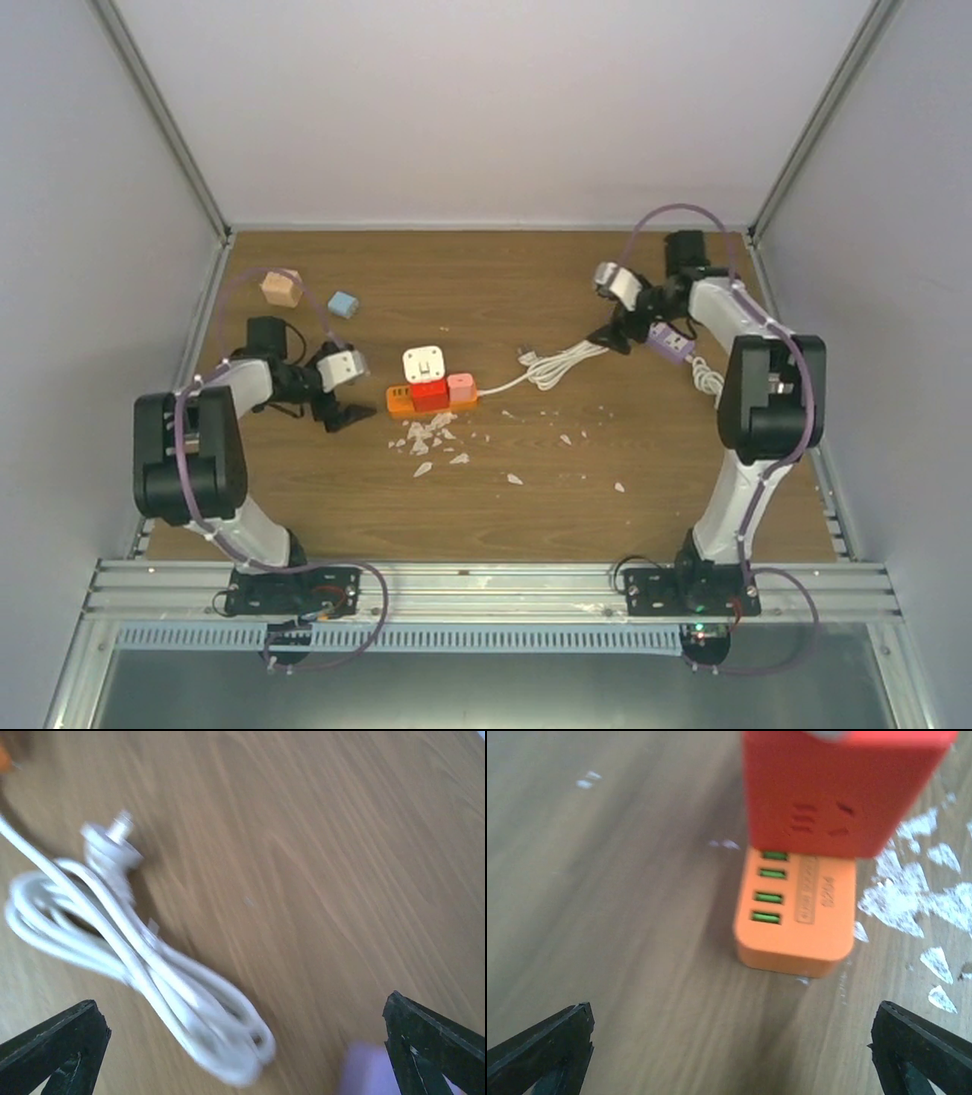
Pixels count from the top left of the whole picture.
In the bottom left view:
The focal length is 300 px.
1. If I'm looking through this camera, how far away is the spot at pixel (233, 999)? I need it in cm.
Approximately 17.4 cm
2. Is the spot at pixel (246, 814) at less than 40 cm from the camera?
Yes
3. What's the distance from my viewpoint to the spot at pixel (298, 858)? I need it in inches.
Approximately 8.5 in
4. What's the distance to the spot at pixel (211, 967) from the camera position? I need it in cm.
Approximately 18.8 cm
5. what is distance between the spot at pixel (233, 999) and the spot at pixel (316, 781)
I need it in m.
Approximately 0.180 m
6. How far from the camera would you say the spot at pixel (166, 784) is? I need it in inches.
Approximately 8.8 in
